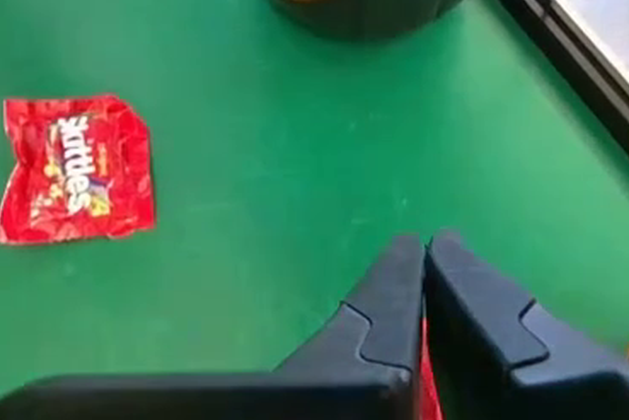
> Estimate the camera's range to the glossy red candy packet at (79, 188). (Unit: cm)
28.5 cm
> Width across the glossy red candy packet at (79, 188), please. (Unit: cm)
6.8 cm
